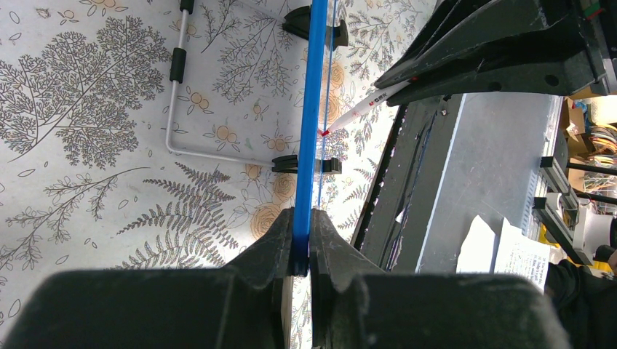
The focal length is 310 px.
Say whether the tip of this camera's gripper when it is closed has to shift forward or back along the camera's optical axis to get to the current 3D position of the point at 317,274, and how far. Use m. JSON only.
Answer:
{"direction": "back", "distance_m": 0.074}

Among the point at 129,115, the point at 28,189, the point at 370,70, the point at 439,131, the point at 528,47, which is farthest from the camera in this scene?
the point at 439,131

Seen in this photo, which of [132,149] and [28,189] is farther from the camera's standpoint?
[132,149]

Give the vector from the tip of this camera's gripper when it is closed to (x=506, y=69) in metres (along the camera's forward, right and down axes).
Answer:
(0.024, 0.112, -0.079)

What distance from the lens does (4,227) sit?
19.6cm

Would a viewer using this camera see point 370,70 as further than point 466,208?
No

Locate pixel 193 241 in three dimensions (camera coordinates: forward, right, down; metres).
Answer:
(0.267, -0.099, 0.055)

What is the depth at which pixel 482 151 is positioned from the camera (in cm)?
57.7

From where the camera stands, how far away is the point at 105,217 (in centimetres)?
22.8

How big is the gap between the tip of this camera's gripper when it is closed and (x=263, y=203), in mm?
164

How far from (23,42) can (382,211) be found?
375 mm

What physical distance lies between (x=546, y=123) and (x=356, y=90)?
687mm

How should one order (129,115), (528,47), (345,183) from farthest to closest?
(345,183)
(129,115)
(528,47)

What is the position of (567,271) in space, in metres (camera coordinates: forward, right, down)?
(0.971, 0.808, 0.295)

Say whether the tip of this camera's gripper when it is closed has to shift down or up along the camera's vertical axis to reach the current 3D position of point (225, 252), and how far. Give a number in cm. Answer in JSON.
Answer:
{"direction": "down", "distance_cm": 4.9}

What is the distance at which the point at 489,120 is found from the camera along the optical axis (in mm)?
596

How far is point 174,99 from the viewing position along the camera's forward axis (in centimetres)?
25.7

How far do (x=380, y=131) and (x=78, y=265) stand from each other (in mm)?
342

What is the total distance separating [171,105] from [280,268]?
22.1 centimetres

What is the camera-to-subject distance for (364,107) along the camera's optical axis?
244 millimetres

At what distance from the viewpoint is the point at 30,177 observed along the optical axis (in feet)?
0.668

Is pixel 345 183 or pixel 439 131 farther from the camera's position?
pixel 439 131

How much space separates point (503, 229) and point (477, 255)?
10.5 centimetres

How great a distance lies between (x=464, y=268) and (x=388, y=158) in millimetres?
265

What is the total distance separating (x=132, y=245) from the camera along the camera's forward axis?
239mm

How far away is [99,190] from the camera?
22.6 centimetres

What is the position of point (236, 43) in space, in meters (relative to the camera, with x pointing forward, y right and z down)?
(0.290, -0.069, -0.125)
